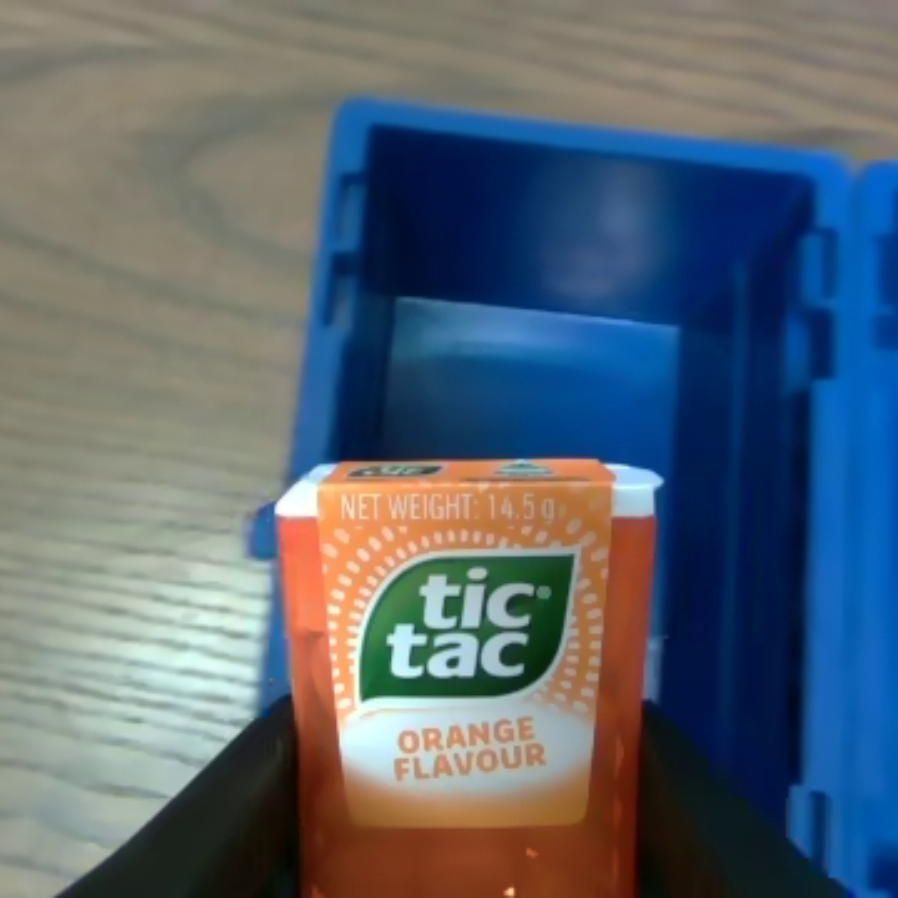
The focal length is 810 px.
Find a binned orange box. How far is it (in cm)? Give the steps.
Pixel: (465, 564)
Edge pixels: (293, 678), (642, 678)
Apparent size = 642 − 293 = 349 px
True size ≈ 3.4 cm
Depth = focal length × true size / apparent size = 810 × 3.4 / 349 = 7.9 cm
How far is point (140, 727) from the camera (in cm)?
20.2
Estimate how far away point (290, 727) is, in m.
0.09
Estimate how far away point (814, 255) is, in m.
0.15
